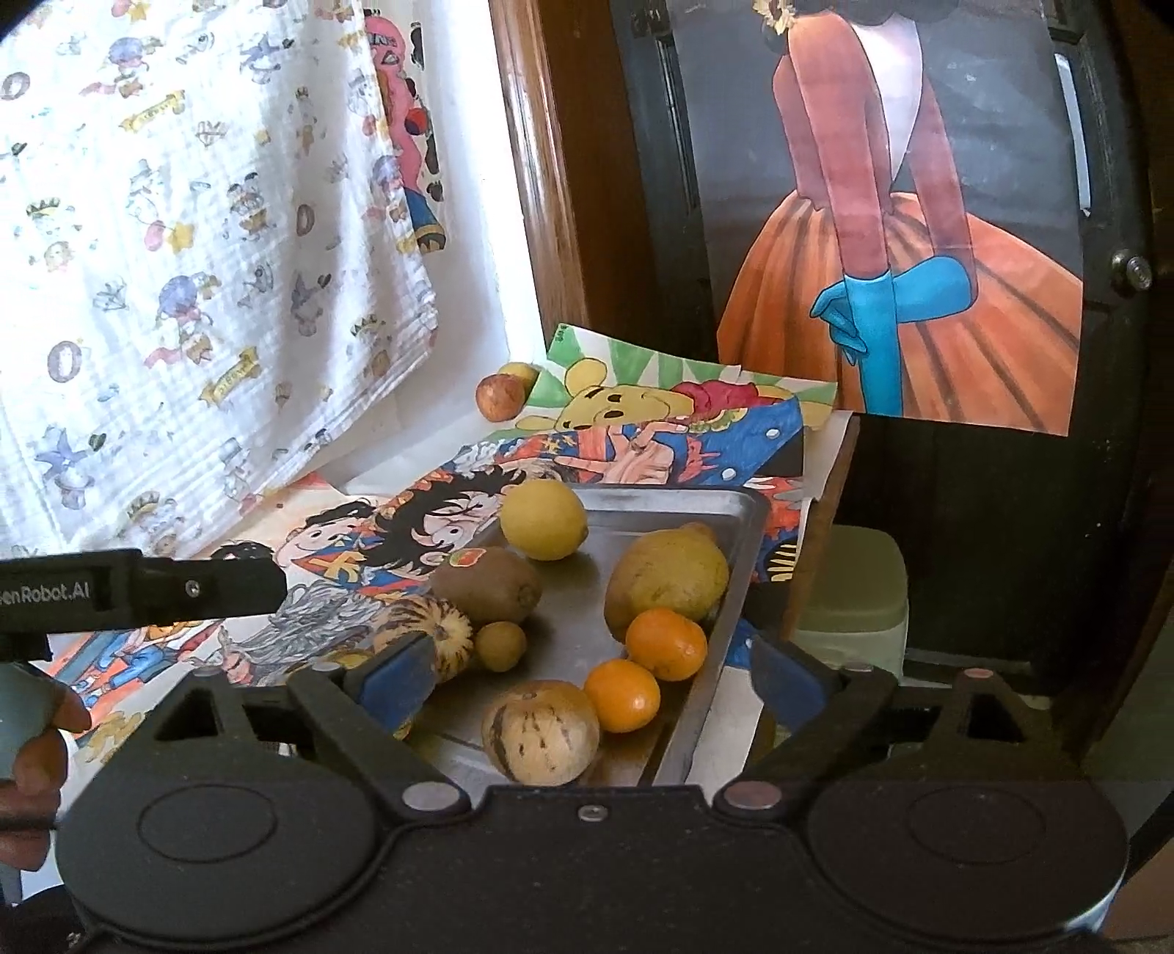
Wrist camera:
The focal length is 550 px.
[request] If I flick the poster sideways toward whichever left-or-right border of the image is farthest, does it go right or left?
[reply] left
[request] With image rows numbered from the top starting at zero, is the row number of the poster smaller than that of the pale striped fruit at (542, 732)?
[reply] yes
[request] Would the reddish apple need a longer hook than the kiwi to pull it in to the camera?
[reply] yes
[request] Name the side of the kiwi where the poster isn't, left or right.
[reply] left
